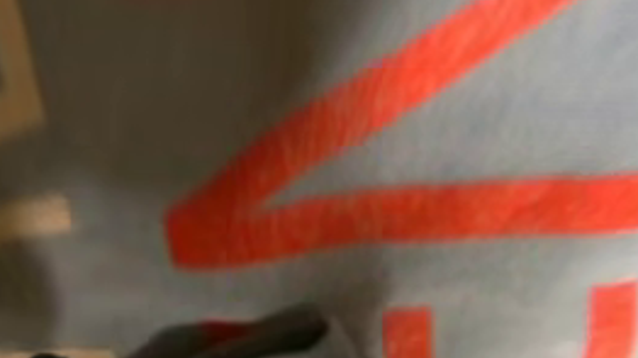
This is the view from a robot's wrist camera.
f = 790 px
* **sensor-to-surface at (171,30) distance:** 8.0 cm.
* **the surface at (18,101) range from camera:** 8.3 cm.
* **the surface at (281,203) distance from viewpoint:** 9.3 cm.
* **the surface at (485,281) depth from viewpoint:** 10.2 cm.
